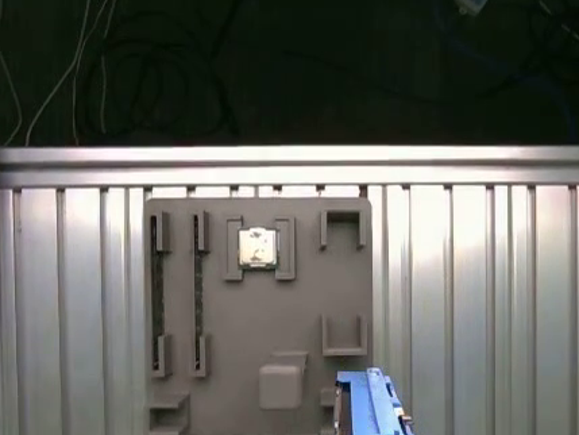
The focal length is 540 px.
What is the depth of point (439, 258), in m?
0.502
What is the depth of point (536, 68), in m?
1.333
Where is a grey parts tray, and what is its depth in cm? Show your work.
Location: (259, 283)
Edges: (258, 200), (258, 434)
Size in pixels = 434 - 200 = 234 px
Physical size ≈ 21.4 cm
Distance from the camera = focal length · physical size / size in pixels = 540 · 21.4 / 234 = 49.4 cm
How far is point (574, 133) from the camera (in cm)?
134.5
